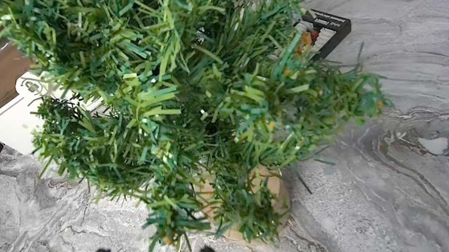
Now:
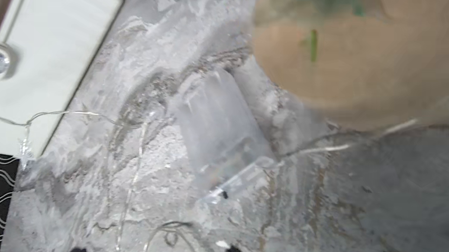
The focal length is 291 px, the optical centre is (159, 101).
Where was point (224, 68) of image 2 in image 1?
hidden
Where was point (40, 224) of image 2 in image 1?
[16, 207]
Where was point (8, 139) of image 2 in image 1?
[13, 135]
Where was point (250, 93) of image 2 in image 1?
hidden
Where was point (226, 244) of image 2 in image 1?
out of view
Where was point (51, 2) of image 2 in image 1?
hidden
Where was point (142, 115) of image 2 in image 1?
hidden
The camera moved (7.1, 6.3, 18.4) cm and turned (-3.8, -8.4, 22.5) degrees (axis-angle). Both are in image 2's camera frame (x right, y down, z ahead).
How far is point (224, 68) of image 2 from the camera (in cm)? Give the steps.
Match in image 1: hidden, so can't triangulate
Estimated depth ≈ 23.7 cm
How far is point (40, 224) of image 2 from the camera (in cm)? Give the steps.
Match in image 1: (16, 207)
Lens distortion: small, but non-square pixels can throw off triangulation
Estimated depth ≈ 43.9 cm
